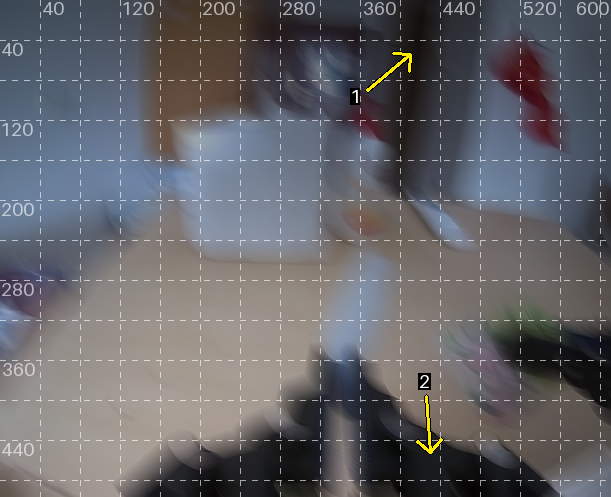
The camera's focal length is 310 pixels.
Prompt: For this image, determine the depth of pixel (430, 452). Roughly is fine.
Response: 60 millimetres

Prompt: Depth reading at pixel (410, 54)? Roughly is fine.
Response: 2485 millimetres

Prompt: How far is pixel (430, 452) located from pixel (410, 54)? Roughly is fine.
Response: 3266 millimetres

